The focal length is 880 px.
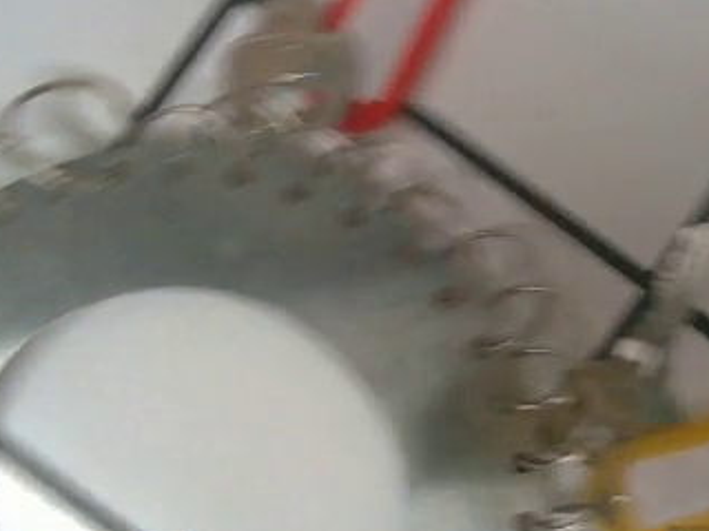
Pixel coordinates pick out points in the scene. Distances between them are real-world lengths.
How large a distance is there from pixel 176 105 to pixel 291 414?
64mm

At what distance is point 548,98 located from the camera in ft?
0.548

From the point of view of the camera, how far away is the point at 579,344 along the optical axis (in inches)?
6.58

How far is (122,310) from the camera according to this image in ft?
0.568

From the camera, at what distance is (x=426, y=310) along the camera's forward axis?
0.555ft

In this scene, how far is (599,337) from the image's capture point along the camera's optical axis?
0.547 feet

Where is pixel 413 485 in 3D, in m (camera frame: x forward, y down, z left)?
(0.170, 0.043, -0.012)

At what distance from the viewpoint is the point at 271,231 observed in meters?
0.171

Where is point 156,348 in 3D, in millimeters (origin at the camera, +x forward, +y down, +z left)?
(173, 16, 38)

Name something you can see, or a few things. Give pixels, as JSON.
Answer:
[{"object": "keyring", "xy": [433, 381]}]

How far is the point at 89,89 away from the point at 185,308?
4.7 cm

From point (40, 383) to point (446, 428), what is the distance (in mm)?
79

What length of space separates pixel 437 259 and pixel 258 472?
54 millimetres

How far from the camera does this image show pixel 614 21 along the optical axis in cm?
16.6

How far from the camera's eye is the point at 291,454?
0.171m
